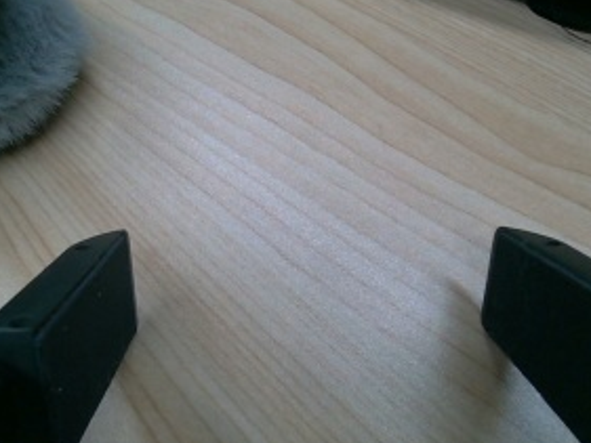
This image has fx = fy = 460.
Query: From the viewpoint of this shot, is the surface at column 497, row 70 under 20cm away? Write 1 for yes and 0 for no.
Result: 1
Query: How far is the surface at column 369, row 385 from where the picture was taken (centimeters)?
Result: around 9.7cm
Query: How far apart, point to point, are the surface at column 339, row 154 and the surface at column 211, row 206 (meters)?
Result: around 0.038m
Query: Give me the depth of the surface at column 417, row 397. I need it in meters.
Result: around 0.097m
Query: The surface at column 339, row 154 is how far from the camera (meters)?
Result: around 0.126m
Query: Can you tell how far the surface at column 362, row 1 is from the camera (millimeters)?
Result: around 159mm
